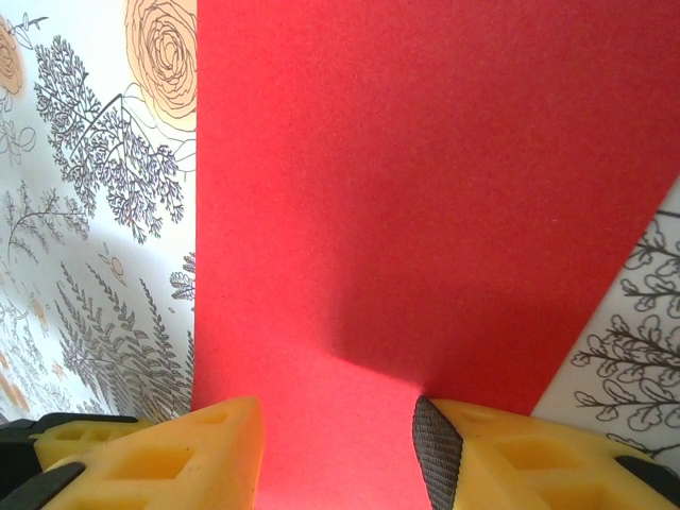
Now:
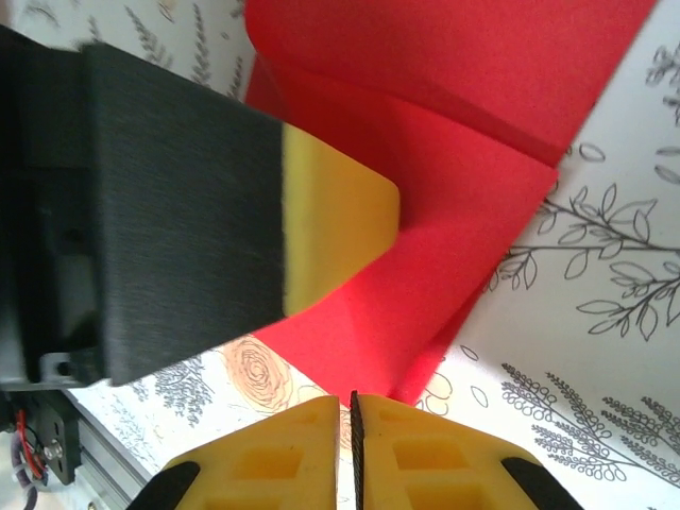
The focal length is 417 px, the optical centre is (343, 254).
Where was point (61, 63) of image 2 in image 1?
moved
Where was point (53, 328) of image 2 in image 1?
out of view
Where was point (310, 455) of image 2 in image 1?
on the gripper
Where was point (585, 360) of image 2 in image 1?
out of view
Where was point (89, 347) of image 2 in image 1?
out of view
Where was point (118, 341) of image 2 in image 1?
out of view
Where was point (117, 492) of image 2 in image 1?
out of view
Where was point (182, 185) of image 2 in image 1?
out of view
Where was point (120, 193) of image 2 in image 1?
out of view
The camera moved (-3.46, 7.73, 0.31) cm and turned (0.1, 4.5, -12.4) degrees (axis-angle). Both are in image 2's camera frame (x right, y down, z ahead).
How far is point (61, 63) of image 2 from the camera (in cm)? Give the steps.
Same point in image 1: it moved, so can't triangulate
Estimated depth ≈ 6.8 cm
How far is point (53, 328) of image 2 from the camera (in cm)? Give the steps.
Same point in image 1: out of view, so can't triangulate
Estimated depth ≈ 8.1 cm
